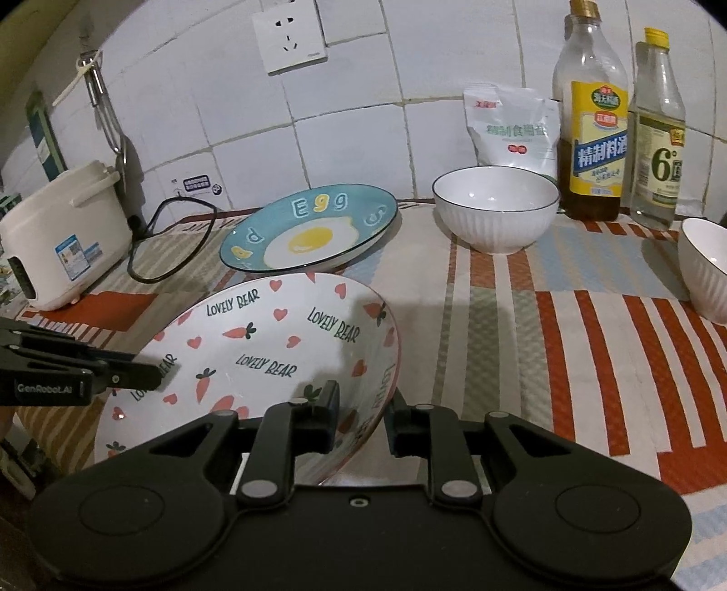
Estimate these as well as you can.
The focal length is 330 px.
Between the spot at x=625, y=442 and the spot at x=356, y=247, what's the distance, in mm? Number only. 262
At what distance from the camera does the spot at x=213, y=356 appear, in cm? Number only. 22.6
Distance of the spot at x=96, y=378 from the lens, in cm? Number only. 15.0
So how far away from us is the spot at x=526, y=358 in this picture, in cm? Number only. 20.1
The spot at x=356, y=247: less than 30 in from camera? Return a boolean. True
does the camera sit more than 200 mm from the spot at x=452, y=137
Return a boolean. True
